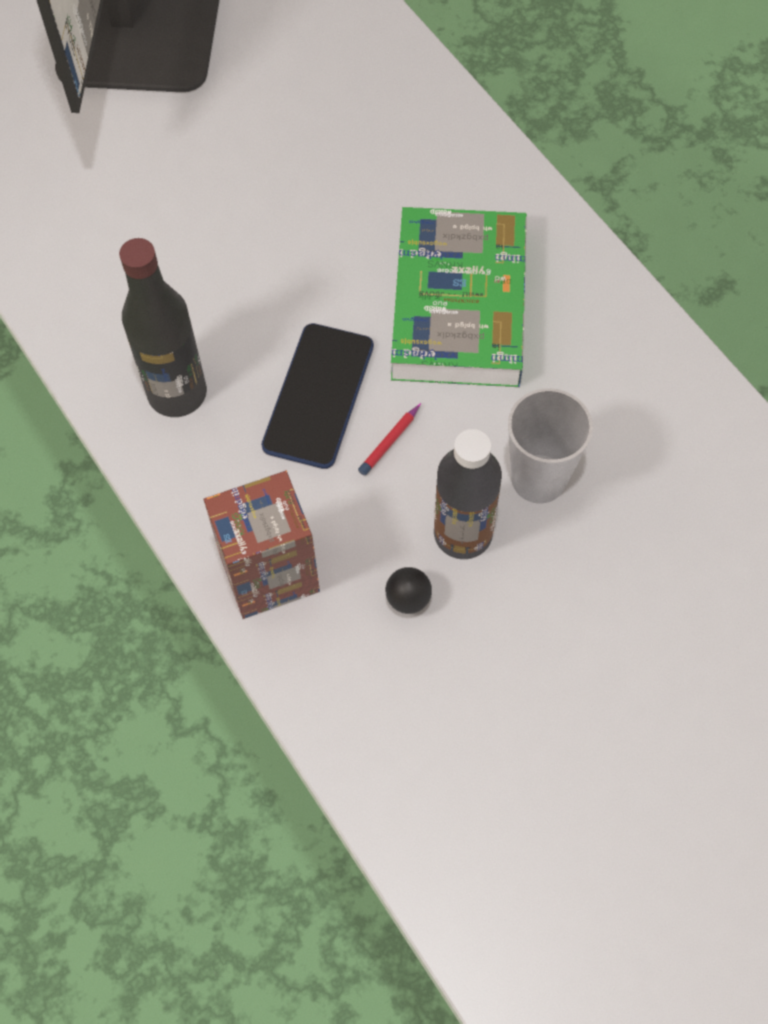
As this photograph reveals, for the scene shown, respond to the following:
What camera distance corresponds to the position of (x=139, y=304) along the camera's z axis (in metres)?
1.197

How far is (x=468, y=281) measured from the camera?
1.374 metres

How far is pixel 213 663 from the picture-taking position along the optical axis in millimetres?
1930

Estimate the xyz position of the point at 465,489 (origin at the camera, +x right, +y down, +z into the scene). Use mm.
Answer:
(69, -19, 1163)

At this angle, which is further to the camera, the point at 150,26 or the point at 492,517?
the point at 150,26

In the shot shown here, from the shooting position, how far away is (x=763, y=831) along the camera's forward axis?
3.854 ft

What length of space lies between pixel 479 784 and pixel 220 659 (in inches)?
31.60

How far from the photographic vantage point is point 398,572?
1238 millimetres

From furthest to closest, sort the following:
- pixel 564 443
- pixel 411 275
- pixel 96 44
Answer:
pixel 96 44
pixel 411 275
pixel 564 443

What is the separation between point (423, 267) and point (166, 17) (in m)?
0.460

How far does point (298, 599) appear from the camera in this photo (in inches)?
49.86

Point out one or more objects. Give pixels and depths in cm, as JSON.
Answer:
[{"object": "ball", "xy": [408, 590], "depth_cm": 122.6}]

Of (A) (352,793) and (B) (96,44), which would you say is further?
(B) (96,44)

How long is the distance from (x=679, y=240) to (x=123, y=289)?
1.125 meters

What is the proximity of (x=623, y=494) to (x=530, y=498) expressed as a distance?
9.1 cm

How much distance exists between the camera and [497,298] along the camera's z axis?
1365 mm

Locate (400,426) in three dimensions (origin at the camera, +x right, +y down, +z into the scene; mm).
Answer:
(16, -83, 1332)

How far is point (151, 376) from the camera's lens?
50.48 inches
